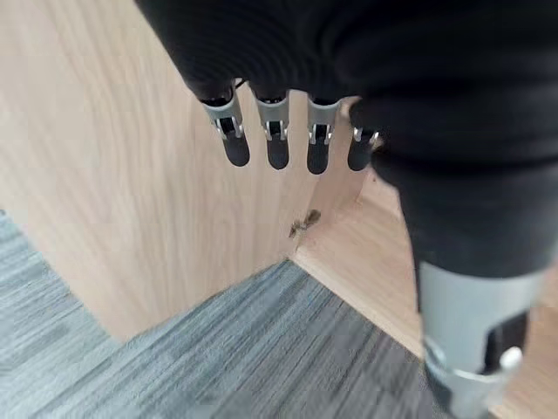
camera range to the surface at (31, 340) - 433 millimeters.
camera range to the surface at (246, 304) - 530 millimeters.
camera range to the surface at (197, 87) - 93 millimeters.
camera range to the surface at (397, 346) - 522 millimeters.
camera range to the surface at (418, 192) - 61 millimeters.
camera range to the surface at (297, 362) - 475 millimeters.
